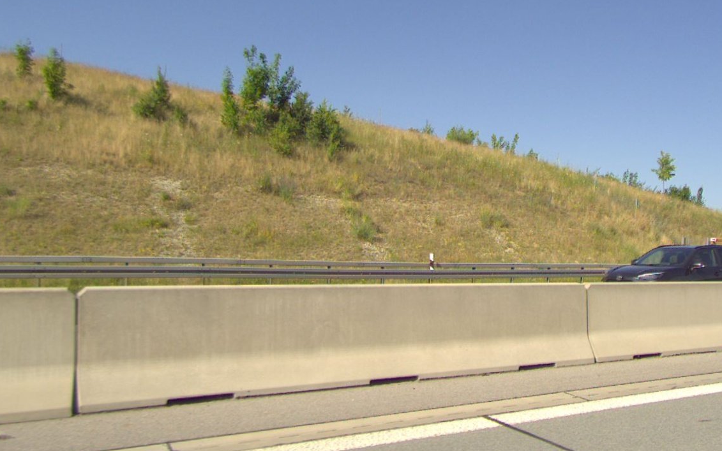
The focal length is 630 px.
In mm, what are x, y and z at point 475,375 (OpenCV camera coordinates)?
(1313, 1642, 7012)

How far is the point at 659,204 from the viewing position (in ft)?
145

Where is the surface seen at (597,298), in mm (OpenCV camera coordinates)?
(3228, 956, 8282)

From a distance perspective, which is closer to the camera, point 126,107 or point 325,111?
point 126,107

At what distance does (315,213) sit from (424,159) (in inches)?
456

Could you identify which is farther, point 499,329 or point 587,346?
point 587,346

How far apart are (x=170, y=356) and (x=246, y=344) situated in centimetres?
69

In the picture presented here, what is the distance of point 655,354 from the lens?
8179 millimetres

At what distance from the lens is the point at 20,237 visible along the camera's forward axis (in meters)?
22.1

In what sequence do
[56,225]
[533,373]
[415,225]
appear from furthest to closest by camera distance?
[415,225] > [56,225] > [533,373]

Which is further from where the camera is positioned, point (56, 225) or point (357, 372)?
point (56, 225)

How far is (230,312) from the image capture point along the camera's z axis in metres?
6.14

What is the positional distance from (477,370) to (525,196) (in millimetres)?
31725

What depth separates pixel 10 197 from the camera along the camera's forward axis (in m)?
23.3

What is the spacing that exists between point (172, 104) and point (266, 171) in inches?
283

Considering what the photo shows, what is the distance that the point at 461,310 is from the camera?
730 centimetres

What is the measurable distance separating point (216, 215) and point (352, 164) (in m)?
10.4

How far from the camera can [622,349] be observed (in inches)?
324

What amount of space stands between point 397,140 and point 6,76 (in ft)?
68.6

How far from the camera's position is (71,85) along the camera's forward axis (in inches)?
1303

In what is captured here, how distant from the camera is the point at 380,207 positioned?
31.2 meters

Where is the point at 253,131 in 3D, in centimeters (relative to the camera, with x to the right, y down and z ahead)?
(-573, -487, 3480)

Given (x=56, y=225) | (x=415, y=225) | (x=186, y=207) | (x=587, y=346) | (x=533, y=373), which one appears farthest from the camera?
(x=415, y=225)
